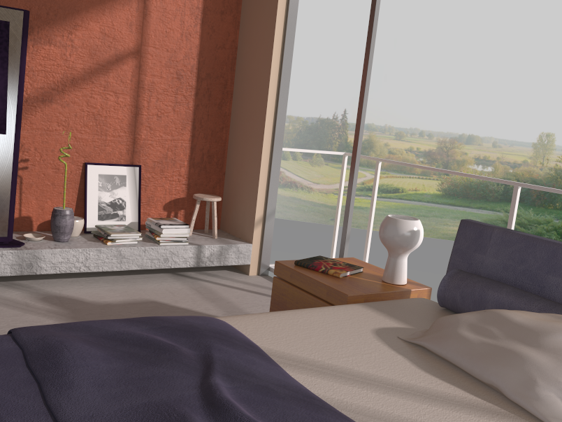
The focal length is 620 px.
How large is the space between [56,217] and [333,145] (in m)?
17.9

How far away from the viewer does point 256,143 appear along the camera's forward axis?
5107 millimetres

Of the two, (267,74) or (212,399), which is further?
(267,74)

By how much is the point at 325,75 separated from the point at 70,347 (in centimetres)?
2043

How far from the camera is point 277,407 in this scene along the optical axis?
163cm

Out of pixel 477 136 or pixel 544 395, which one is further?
pixel 477 136

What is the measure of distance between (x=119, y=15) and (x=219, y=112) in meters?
1.15

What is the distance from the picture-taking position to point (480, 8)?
67.7 ft

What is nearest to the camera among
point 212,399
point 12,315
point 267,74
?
point 212,399

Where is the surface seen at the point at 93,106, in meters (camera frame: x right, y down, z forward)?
(-1.46, -0.81, 4.79)

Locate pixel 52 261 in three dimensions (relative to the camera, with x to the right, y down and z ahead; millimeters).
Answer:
(-1582, 349, 4265)

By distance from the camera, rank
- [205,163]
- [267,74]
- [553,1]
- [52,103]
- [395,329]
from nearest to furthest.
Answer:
[395,329] → [52,103] → [267,74] → [205,163] → [553,1]

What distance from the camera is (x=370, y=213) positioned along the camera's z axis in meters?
5.25

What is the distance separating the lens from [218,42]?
207 inches

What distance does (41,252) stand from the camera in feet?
13.8

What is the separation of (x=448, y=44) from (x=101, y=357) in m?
20.9

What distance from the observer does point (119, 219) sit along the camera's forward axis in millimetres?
4983

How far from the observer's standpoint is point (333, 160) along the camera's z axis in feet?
71.6

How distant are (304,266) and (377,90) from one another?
61.9 ft

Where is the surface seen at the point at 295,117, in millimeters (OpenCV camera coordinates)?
(501, -3290, 21763)

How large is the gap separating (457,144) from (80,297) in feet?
62.0

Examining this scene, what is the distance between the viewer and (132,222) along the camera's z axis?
5.05 m

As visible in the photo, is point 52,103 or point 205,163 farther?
point 205,163
